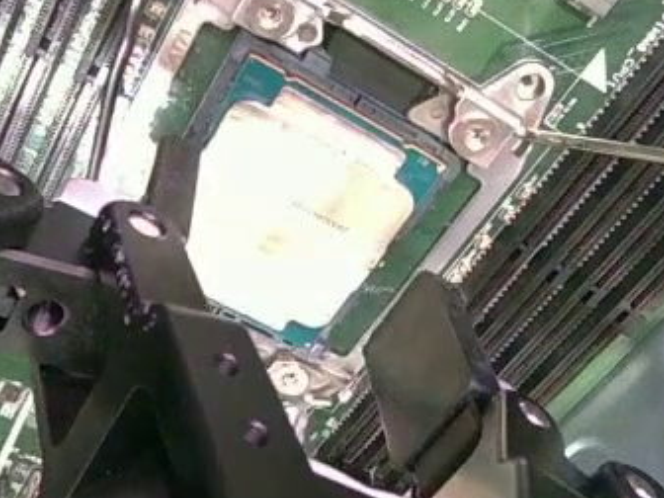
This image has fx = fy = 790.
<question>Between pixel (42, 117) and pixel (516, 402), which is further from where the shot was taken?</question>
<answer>My answer is pixel (42, 117).</answer>
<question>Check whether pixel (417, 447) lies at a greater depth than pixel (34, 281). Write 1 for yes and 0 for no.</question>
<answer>1</answer>
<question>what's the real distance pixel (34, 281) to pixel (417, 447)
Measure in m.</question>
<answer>Approximately 0.068 m.</answer>
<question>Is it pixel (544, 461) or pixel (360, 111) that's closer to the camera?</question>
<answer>Pixel (544, 461) is nearer the lens.</answer>
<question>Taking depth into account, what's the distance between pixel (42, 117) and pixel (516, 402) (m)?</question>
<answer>Looks like 0.106 m.</answer>
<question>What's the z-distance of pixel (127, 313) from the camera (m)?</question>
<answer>About 0.098 m.</answer>
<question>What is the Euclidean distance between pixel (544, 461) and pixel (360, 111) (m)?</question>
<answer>0.075 m</answer>
